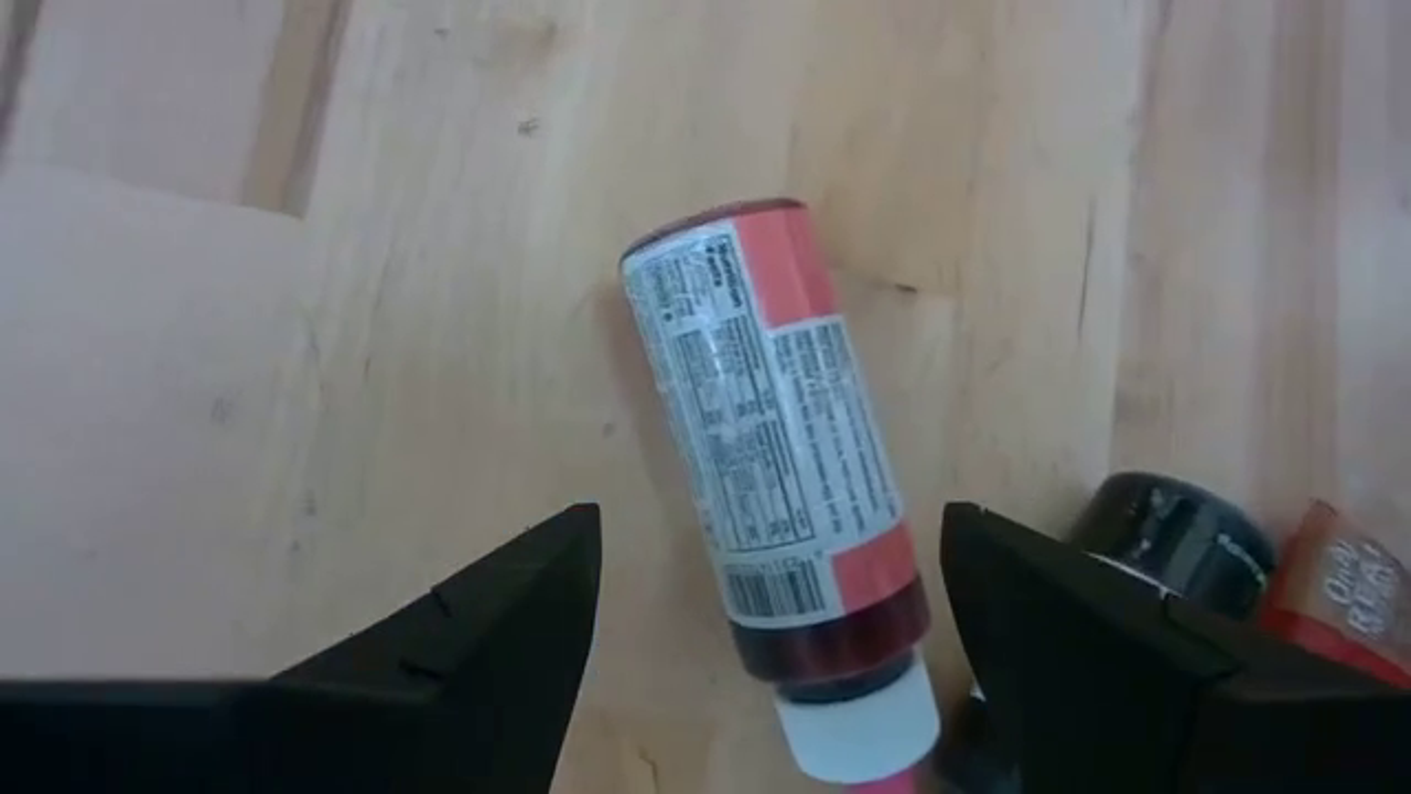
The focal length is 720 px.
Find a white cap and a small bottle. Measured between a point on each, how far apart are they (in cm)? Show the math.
White cap: at (858, 731), depth ~ 11.7 cm
Small bottle: at (770, 477), depth ~ 11.2 cm
Difference in the image plane ~ 4.5 cm
Depth difference = 11.7 - 11.2 = 0.5 cm
Distance = sqrt(difference in the image plane**2 + depth difference**2) = sqrt(4.5**2 + 0.5**2) = 4.5 cm
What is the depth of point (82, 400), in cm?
11.3
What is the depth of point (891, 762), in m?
0.12
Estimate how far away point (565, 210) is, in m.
0.14
